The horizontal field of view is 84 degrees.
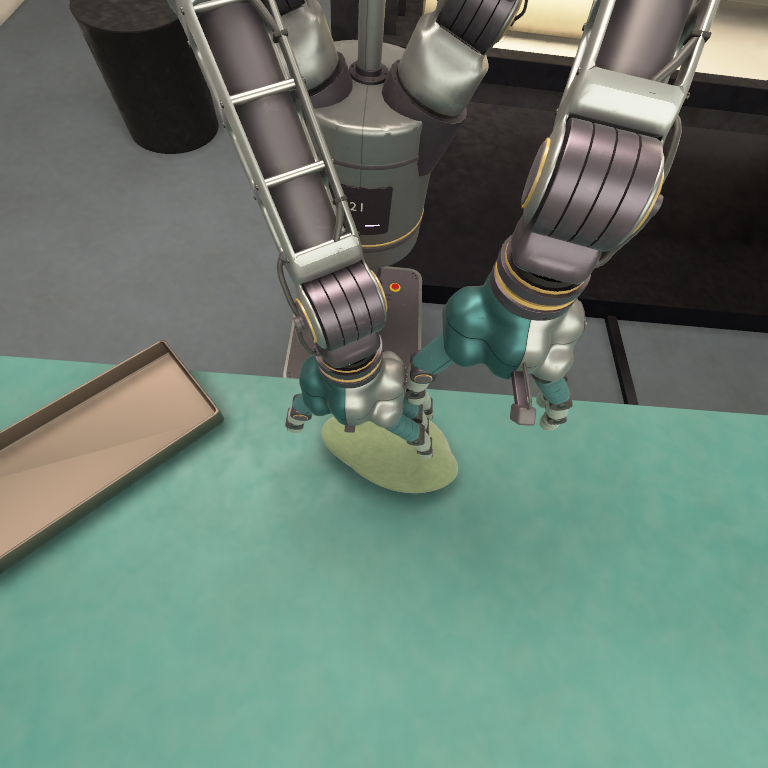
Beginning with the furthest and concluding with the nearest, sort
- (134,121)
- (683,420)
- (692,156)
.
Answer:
1. (692,156)
2. (134,121)
3. (683,420)

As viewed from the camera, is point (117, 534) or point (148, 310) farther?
point (148, 310)

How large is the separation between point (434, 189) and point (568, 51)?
3.164ft

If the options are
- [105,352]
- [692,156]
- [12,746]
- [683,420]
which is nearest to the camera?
[12,746]

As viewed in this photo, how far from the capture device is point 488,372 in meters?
2.01

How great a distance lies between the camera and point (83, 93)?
2.71m

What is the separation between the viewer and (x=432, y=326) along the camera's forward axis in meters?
2.10

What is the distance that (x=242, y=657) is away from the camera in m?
0.69

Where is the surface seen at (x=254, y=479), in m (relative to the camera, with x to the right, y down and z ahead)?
(-0.253, 0.187, 0.826)

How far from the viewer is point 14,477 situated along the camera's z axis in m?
0.79

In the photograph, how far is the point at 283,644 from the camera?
0.71 m

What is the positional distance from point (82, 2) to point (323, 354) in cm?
278.7

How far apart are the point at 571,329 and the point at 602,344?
1.94 metres

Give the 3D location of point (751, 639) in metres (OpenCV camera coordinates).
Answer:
(0.669, 0.465, 0.768)

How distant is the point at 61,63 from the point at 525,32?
122.91 inches

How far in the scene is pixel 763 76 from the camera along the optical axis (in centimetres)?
149.5

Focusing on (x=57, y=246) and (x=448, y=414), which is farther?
(x=57, y=246)

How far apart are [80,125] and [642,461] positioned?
340.3 centimetres

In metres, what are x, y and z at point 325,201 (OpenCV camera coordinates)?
(-0.055, -0.171, 0.395)

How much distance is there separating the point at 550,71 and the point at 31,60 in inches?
135.20

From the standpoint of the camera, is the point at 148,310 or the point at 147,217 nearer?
the point at 148,310

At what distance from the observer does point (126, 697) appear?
0.66 m

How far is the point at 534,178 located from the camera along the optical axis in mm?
302
